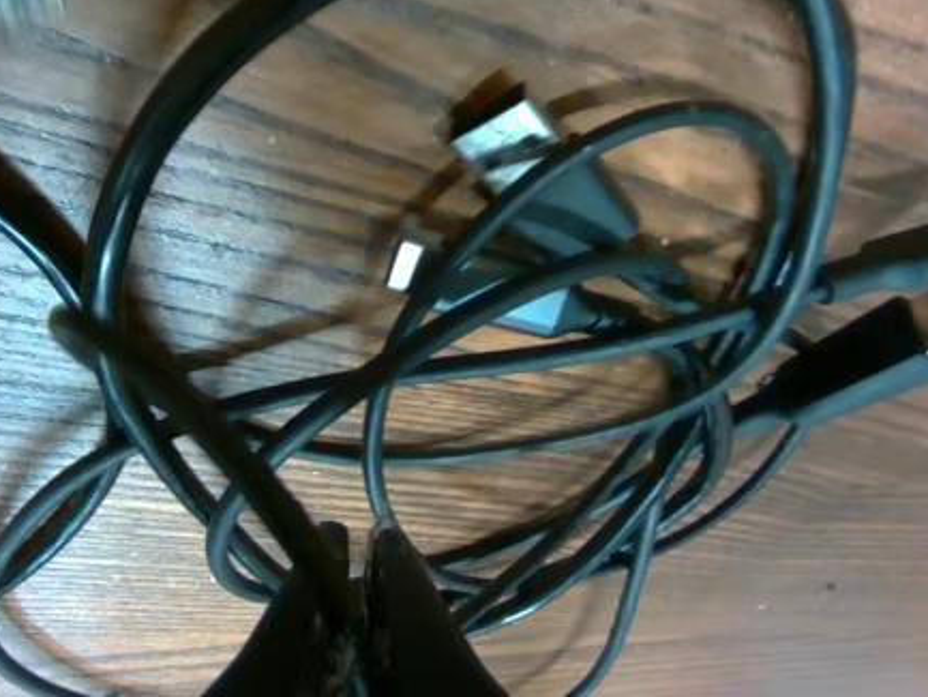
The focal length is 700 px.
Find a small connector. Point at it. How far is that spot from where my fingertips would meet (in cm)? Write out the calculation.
Where the fingertips would meet: pixel (359, 559), depth ≈ 9.5 cm
Small connector: pixel (894, 350), depth ≈ 12.1 cm
Ahead = object depth − fingertip depth = 12.1 − 9.5 = 2.6 cm
Right of the fingertips ≈ 9.4 cm
Down from the fingertips ≈ -2.7 cm
Straight-line distance = √(ahead² + right² + down²) = √(2.6² + 9.4² + (-2.7)²) = 10.1 cm
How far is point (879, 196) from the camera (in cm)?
12.1
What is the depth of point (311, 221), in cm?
10.4
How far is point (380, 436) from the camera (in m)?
0.129
